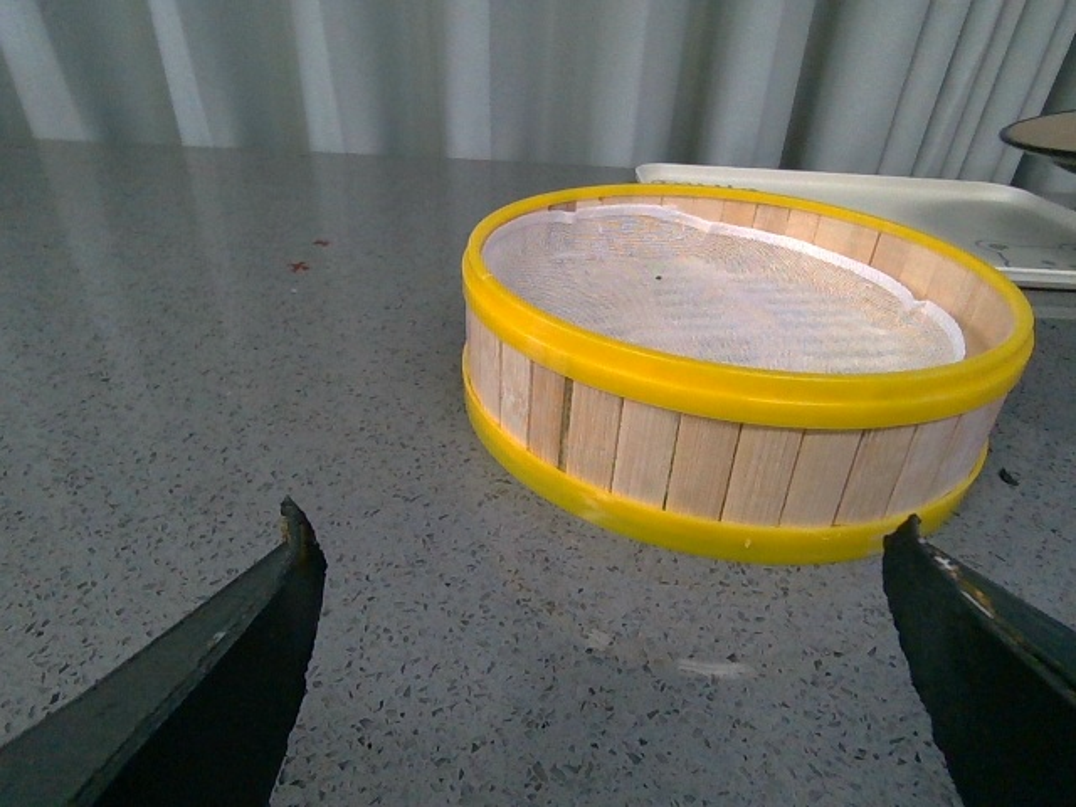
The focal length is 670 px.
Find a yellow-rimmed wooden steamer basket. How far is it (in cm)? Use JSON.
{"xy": [681, 453], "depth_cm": 19.4}
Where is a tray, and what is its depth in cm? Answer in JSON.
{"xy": [1006, 226], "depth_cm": 58.8}
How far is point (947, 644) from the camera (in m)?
0.085
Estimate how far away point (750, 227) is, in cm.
35.9
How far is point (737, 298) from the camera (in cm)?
32.3
